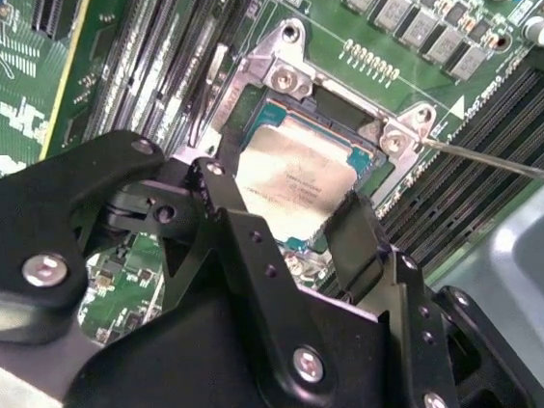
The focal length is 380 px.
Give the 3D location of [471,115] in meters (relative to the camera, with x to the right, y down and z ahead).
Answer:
(0.073, -0.032, 0.139)

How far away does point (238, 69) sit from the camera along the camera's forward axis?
12.9 centimetres

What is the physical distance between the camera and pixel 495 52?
12.7 centimetres

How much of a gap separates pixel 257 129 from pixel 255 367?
90mm

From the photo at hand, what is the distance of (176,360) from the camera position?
0.061 metres

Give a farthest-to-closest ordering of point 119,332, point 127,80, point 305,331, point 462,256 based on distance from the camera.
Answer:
point 119,332 > point 462,256 > point 127,80 > point 305,331

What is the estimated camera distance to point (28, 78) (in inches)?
5.18

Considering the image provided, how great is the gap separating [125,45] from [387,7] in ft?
0.277

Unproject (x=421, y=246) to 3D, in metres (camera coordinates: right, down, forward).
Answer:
(0.067, 0.019, 0.172)

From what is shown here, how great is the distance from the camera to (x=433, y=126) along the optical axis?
0.464 feet

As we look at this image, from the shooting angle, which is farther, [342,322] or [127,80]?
[127,80]

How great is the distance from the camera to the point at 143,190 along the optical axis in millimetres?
98

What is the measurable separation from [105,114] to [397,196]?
118 mm

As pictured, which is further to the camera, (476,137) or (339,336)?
(476,137)

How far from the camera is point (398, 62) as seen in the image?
129 millimetres

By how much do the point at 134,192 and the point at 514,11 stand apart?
0.129 metres

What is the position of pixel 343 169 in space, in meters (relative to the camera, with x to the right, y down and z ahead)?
(0.027, -0.013, 0.143)

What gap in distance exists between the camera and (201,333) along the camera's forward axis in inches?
2.64

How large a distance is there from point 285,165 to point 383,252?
0.048 meters

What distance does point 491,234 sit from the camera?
169 mm

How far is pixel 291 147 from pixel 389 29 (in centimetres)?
4.9

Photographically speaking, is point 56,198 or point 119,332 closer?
point 56,198

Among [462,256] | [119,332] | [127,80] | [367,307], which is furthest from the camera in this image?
[119,332]
